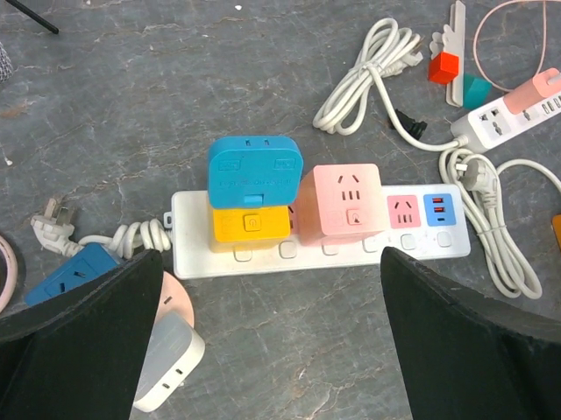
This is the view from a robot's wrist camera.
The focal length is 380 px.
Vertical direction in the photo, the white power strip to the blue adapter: up.
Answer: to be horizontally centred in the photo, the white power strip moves right.
